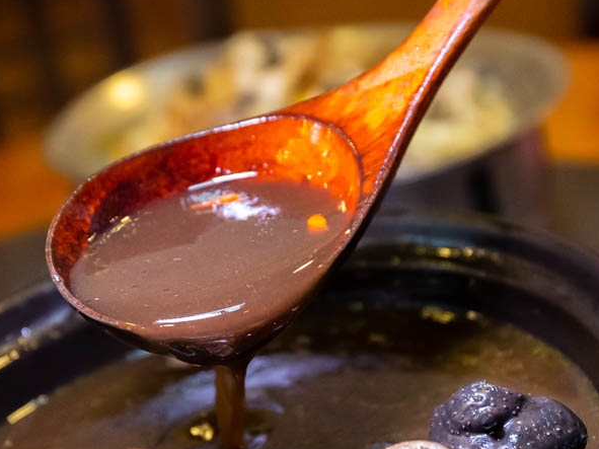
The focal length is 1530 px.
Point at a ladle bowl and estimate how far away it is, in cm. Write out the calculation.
Pixel: (190, 169)
Opposite edges: (53, 270), (337, 129)
Span in the image = sqrt((337 - 53)^2 + (270 - 129)^2) = 317 px
True span: about 8.8 cm
Depth = focal length * true span / span in the image = 1530 * 8.8 / 317 = 42.5 cm
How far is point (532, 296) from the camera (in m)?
0.422
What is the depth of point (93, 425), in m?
0.435
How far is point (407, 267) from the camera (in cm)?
45.1
